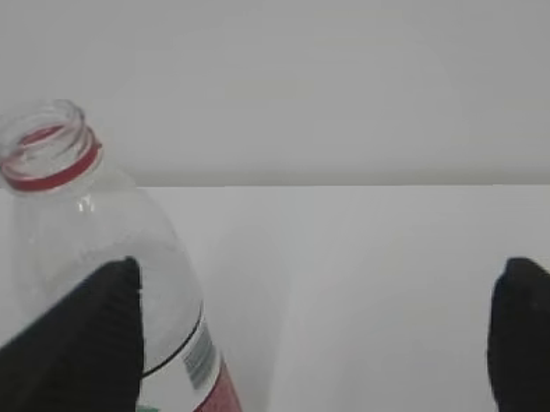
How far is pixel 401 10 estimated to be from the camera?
0.41 meters

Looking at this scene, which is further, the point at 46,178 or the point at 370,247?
the point at 370,247

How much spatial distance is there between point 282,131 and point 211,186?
0.284ft

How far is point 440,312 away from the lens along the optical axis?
0.41 meters

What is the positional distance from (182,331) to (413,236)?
23.0 cm

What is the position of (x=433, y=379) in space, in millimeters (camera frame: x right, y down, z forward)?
(86, 94, 380)

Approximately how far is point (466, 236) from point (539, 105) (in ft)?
0.33

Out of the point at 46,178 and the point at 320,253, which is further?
the point at 320,253

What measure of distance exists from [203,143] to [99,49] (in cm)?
10.1

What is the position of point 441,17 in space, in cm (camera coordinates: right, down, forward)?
(10.4, -11.7, 41.2)

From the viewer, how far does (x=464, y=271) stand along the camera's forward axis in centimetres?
43.0

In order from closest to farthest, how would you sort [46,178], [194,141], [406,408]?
[46,178] → [406,408] → [194,141]

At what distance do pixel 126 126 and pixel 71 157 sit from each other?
305mm

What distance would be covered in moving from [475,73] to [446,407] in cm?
20.8

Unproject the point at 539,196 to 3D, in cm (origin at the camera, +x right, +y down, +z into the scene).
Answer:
(18.3, -0.7, 46.7)

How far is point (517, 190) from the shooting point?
0.47m

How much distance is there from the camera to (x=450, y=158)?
19.35 inches

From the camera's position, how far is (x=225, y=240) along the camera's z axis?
49.1cm

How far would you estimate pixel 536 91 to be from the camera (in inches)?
17.23

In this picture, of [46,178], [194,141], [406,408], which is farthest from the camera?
[194,141]

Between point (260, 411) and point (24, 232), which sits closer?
point (24, 232)

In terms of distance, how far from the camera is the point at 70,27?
46.8 centimetres

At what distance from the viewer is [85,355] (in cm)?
9.5
